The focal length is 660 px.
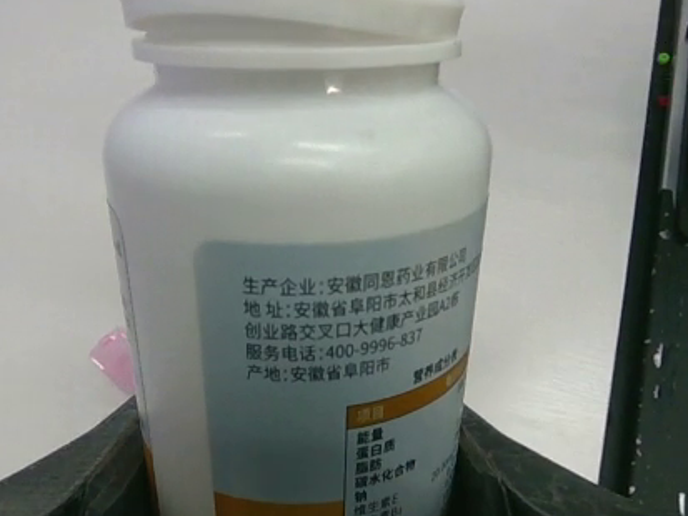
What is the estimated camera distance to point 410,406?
80 mm

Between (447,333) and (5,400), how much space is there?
0.430m

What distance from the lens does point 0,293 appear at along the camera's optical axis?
0.462 m

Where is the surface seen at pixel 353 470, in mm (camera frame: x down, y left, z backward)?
(26, -1, -79)

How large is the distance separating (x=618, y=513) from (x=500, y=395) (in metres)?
0.362

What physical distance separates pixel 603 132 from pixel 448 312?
48.5 cm

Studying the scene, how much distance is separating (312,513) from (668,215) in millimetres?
466

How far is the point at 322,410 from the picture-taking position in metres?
0.075

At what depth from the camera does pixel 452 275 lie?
0.079 m

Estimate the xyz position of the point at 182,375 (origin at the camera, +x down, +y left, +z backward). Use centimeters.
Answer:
(1.4, 1.9, -7.7)

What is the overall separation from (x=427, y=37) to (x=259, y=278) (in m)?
0.032

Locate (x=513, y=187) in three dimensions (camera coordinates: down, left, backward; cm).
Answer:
(-5.1, -12.5, -49.5)

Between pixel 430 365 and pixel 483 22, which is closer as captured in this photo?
pixel 430 365

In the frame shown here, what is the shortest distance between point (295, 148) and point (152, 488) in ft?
0.211

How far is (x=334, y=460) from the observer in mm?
78

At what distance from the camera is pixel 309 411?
0.075 m

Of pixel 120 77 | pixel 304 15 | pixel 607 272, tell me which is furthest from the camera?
pixel 120 77

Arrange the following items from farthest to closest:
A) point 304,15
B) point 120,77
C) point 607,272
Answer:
point 120,77, point 607,272, point 304,15

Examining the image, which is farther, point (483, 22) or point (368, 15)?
point (483, 22)

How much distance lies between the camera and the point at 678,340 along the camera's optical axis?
17.19 inches

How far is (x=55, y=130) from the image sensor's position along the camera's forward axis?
0.527 metres

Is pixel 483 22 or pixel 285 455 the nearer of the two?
pixel 285 455

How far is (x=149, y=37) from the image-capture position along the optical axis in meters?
0.071
